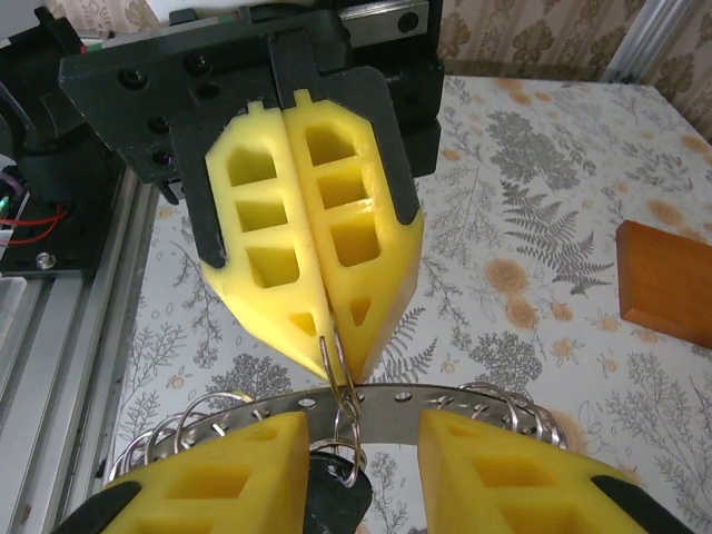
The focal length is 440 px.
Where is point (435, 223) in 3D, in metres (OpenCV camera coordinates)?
(0.077, -0.044, 0.438)

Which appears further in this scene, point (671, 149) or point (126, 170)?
point (671, 149)

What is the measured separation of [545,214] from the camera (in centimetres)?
46.6

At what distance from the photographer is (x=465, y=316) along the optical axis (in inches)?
14.71

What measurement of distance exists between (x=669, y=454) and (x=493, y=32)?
61.0 centimetres

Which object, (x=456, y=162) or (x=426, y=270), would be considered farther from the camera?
(x=456, y=162)

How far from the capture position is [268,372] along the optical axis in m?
0.323

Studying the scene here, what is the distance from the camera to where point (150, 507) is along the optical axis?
5.9cm

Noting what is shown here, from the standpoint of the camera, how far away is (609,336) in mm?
378

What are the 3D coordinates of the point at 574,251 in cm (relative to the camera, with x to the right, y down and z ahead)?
(21.8, -1.5, 43.7)

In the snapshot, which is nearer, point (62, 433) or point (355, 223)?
point (355, 223)

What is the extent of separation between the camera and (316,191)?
0.097 m

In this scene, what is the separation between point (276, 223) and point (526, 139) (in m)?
0.526

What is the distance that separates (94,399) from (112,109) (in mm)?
265

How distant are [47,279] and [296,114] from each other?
0.349 meters

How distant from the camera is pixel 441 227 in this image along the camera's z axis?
43.6cm

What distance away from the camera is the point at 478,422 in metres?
0.082
